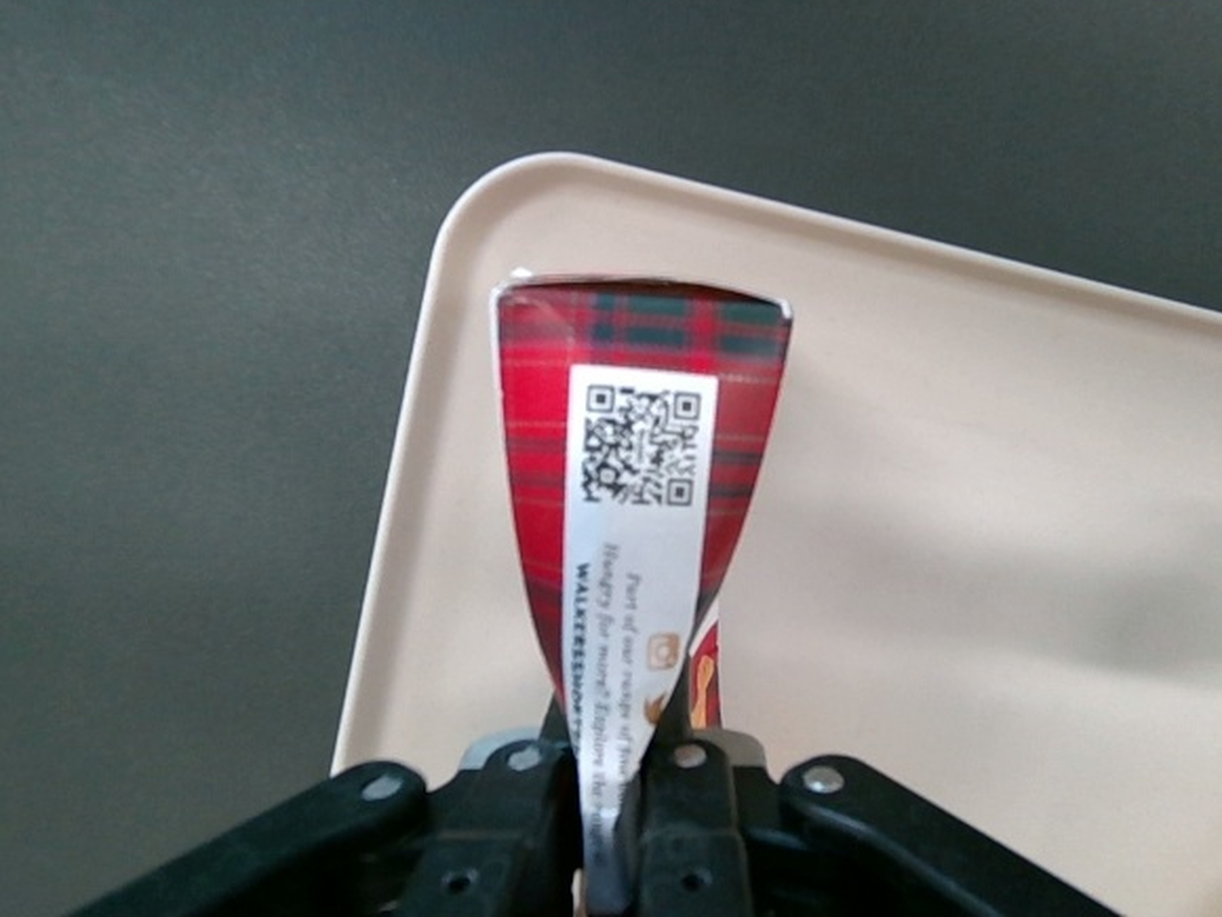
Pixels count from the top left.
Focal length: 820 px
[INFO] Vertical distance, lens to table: 0.24 metres
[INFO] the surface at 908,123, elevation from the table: 0.00 metres
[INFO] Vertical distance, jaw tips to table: 0.08 metres
